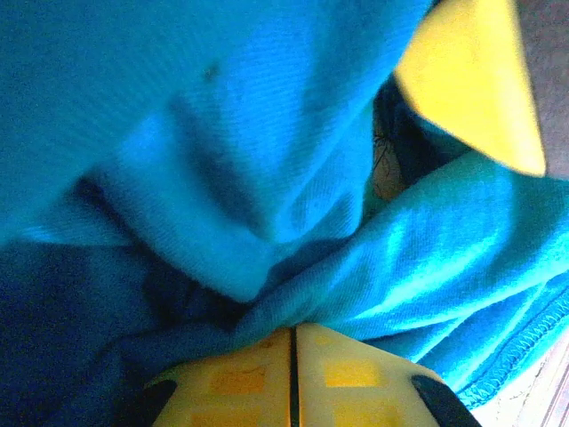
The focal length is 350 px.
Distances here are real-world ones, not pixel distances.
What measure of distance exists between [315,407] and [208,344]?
29 millimetres

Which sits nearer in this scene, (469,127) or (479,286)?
(469,127)

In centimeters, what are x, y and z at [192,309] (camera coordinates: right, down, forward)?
(-2.2, 2.2, 8.1)

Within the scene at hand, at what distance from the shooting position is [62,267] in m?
0.067

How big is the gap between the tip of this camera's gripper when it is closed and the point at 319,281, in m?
0.021

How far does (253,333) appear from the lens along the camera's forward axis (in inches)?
3.05

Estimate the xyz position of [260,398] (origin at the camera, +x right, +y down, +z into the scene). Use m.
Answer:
(-0.005, 0.031, 0.059)

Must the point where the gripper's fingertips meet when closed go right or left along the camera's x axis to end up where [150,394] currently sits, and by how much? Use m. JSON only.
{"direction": "left", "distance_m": 0.026}

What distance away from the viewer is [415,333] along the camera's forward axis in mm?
101

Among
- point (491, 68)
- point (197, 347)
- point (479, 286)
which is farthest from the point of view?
point (479, 286)

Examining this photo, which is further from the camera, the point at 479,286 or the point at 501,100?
the point at 479,286

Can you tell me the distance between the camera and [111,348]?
72mm

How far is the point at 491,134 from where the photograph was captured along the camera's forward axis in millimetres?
59

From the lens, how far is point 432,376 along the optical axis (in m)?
0.063

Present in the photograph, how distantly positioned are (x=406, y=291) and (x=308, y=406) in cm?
4.7

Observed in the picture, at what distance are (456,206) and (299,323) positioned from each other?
0.052 meters

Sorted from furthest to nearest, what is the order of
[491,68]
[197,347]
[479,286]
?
[479,286]
[197,347]
[491,68]

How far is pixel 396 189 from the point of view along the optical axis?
0.386 ft

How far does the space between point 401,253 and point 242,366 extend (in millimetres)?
48

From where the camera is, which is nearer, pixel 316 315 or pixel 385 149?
pixel 316 315

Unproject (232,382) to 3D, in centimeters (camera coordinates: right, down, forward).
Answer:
(-1.0, 3.1, 6.3)

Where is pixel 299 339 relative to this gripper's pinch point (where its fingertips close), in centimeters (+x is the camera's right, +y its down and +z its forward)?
(0.1, -0.5, -1.3)

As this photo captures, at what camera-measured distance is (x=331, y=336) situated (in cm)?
8.1

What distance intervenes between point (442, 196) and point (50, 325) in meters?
0.096

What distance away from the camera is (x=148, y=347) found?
7.3 centimetres
